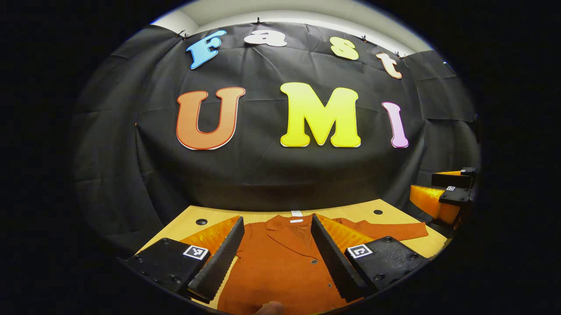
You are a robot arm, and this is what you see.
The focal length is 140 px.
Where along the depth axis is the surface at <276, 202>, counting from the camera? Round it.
The scene depth at the surface at <276, 202> is 22 inches.
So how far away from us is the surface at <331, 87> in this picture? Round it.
From where the picture was taken, the surface at <331, 87> is about 19 inches away.
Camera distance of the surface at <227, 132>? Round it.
The camera sees the surface at <227, 132> at a depth of 19 inches.
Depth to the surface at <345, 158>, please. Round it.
The camera is separated from the surface at <345, 158> by 20 inches.
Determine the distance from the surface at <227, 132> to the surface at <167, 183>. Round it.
The real-world distance between the surface at <227, 132> and the surface at <167, 183> is approximately 17 inches.
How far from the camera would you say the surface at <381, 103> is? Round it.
The surface at <381, 103> has a depth from the camera of 20 inches.
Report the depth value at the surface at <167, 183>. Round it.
The surface at <167, 183> sits 20 inches from the camera.
